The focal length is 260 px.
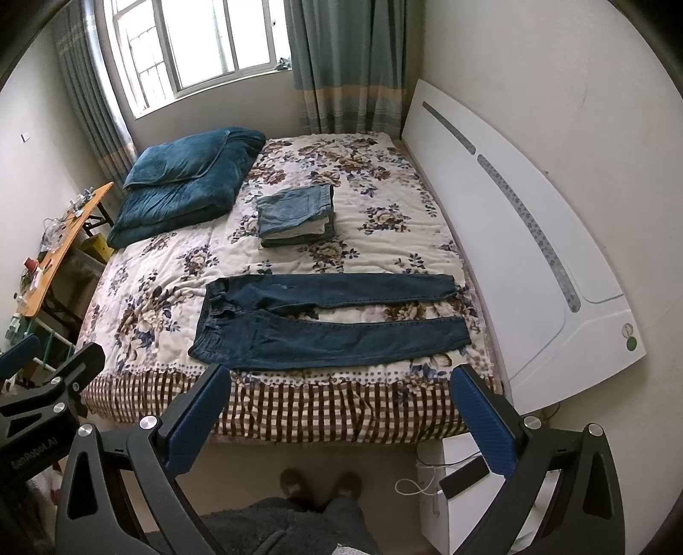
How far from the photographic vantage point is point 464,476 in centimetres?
54.5

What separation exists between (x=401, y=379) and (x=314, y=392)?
249mm

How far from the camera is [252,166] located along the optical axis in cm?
140.2

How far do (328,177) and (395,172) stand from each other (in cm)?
36.8

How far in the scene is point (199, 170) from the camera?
1147mm

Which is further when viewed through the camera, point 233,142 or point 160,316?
point 233,142

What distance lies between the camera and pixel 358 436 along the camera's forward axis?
0.628 meters

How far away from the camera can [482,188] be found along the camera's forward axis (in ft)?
2.833

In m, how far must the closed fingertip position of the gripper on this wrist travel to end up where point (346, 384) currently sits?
0.622

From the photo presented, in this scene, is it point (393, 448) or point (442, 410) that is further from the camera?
point (393, 448)

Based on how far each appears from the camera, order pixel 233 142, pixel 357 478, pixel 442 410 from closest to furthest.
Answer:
pixel 442 410
pixel 357 478
pixel 233 142

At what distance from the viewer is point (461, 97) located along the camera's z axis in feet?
2.999

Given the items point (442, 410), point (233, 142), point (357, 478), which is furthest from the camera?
point (233, 142)

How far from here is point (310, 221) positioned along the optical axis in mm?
949

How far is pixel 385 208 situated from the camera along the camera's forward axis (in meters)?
1.139

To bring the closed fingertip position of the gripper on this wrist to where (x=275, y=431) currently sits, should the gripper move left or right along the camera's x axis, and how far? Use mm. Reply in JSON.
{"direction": "left", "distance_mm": 171}

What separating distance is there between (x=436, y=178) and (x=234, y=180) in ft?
3.448

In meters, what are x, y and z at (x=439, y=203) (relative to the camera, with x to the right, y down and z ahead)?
(0.499, -0.426, 1.189)

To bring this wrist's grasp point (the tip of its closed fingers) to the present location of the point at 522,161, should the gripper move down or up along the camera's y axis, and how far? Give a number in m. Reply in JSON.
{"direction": "up", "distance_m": 0.455}

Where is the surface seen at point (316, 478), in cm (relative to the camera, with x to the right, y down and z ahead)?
(-9.6, 81.5, 92.9)

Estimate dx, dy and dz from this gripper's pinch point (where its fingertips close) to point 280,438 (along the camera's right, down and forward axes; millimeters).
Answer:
(-158, 363, 491)

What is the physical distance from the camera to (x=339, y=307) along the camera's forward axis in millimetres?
856

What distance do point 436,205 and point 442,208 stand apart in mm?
43

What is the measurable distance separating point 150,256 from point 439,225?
1.372 m

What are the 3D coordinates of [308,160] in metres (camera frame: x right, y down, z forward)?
(-0.171, -0.753, 1.398)

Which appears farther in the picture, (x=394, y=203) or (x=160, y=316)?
(x=394, y=203)

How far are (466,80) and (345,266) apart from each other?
1.077m
